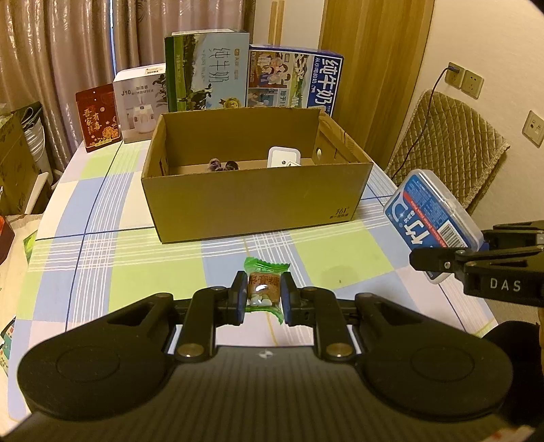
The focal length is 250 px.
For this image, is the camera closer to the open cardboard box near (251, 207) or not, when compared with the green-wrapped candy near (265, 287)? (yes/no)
No

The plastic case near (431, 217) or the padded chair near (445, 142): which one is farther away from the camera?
The padded chair lies farther out.

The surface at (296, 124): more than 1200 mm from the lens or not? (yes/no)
No

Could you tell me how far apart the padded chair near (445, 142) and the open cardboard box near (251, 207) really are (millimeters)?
I'd say 827 mm.

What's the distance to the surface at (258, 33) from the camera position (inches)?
Depth: 43.5 in.

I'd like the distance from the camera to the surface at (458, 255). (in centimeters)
The camera is 13.3 cm from the surface at (458, 255).

